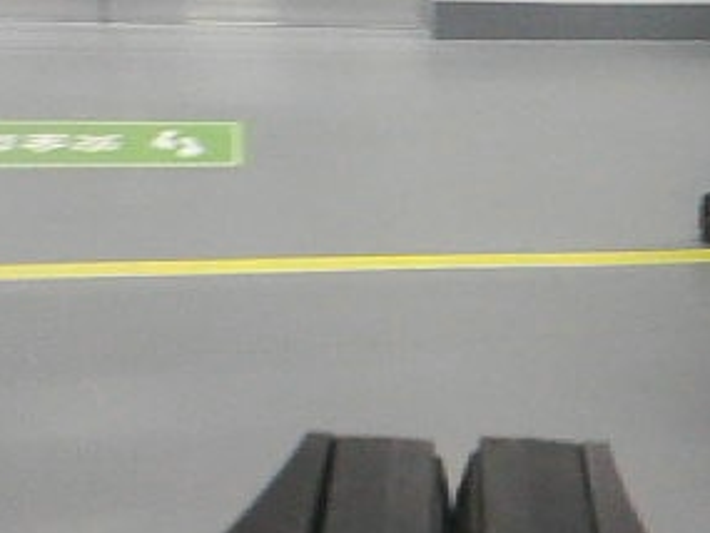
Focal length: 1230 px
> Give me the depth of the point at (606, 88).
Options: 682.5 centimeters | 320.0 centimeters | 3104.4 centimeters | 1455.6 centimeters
320.0 centimeters
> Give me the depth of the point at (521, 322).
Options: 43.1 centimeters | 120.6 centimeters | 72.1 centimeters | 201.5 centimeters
201.5 centimeters
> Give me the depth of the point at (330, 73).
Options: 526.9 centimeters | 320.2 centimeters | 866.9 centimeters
320.2 centimeters
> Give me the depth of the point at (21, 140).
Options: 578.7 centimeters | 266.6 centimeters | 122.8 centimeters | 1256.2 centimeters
266.6 centimeters
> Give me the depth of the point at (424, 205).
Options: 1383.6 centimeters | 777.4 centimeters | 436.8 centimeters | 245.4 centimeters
245.4 centimeters
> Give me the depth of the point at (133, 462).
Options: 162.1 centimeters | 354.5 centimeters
162.1 centimeters
